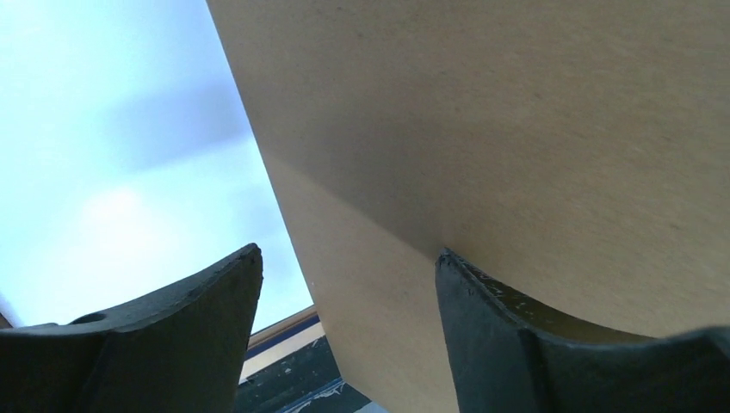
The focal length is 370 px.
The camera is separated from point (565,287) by 102 millimeters.
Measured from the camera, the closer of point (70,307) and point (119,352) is point (119,352).
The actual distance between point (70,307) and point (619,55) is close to 261 millimeters.
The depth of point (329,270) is 226 millimeters.
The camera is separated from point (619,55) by 69 millimeters.
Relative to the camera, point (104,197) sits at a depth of 190 millimeters.
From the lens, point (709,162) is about 66 millimeters away.
